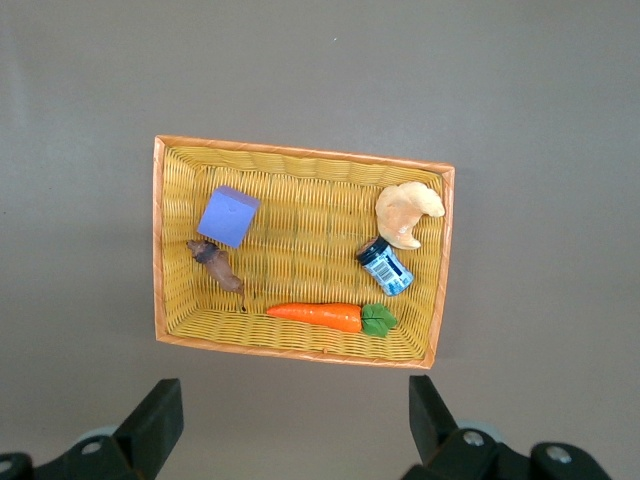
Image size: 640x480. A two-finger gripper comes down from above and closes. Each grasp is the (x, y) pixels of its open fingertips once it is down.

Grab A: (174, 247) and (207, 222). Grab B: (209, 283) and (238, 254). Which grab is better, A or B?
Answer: B

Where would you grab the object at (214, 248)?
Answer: [[204, 273], [233, 254]]

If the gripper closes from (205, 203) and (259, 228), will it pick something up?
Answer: Yes

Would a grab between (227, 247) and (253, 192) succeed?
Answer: Yes

